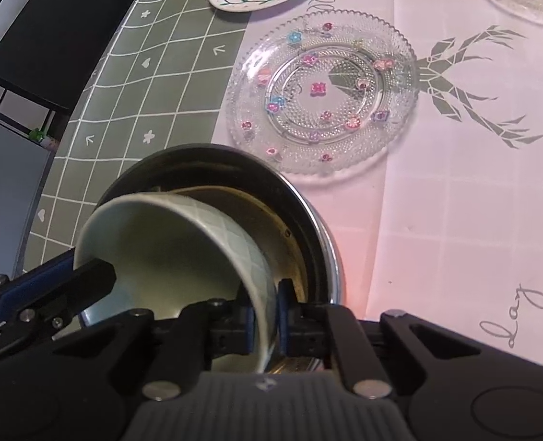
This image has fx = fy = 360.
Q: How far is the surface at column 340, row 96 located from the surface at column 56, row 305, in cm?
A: ~22.6 cm
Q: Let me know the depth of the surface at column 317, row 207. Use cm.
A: ~23.8 cm
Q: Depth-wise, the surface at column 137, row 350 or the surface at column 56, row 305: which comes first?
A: The surface at column 137, row 350
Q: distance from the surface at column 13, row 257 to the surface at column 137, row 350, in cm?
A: ~188.0 cm
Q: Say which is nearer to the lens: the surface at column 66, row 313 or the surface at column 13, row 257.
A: The surface at column 66, row 313
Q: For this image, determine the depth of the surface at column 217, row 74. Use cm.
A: ~30.9 cm
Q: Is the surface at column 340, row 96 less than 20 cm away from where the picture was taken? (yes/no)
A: No
